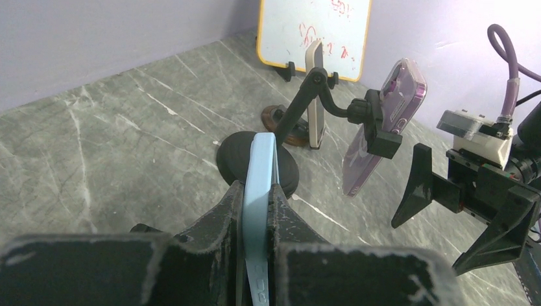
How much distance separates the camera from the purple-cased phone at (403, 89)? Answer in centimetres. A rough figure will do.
25 centimetres
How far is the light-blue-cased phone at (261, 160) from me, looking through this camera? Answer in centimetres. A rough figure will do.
15 centimetres
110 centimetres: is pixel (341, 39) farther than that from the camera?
No
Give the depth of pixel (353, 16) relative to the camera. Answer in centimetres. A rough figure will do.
70 centimetres
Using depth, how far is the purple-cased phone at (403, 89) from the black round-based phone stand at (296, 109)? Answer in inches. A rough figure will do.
4 inches
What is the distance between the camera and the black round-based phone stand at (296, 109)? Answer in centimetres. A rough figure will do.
30 centimetres
